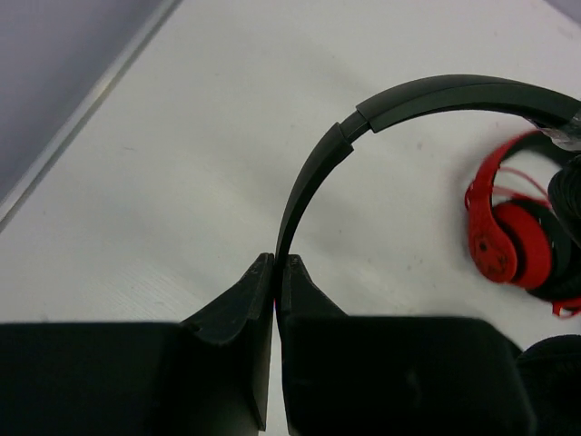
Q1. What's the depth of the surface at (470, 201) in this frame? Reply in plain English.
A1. It's roughly 14.4 inches from the lens.

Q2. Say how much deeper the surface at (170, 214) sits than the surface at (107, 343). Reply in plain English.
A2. Looks like 13.2 inches.

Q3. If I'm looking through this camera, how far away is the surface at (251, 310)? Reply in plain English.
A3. I'd estimate 3.5 inches.

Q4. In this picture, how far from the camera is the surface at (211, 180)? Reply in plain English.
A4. Estimated at 14.7 inches.

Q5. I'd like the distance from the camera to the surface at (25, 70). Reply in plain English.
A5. Approximately 12.6 inches.

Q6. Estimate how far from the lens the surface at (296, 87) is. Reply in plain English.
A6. The surface at (296, 87) sits about 15.3 inches away.

